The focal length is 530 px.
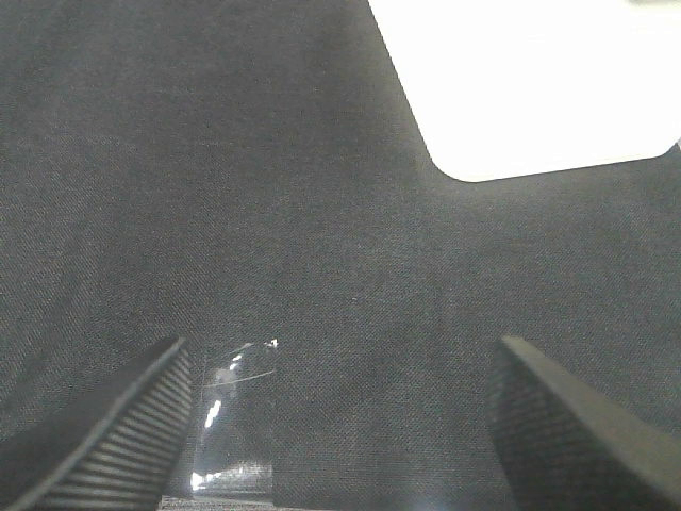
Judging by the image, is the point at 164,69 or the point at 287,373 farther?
the point at 164,69

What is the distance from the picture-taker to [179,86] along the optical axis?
0.483m

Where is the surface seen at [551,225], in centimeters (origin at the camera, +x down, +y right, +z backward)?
(-0.9, 16.2, -41.0)

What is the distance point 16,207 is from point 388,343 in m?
0.293

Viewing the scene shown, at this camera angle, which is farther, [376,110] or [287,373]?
[376,110]

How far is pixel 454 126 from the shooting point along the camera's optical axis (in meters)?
0.452

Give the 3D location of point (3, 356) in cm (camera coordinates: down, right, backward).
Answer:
(7.5, -21.1, -33.7)

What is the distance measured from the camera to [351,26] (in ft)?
1.786

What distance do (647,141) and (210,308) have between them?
38.5 cm

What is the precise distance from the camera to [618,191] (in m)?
0.431

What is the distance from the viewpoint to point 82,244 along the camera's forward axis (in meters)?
0.385

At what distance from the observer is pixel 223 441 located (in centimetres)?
31.3

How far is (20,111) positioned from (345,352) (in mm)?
348

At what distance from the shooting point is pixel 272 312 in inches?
14.21

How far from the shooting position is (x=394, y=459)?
311mm

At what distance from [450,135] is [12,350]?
1.155 ft

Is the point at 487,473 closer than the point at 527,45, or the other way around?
the point at 487,473

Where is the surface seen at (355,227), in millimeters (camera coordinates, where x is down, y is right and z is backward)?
(-7, 12, -403)

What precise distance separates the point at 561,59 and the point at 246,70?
0.984 feet

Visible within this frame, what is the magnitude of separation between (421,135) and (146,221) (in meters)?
0.236

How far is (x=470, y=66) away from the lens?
50.3 cm
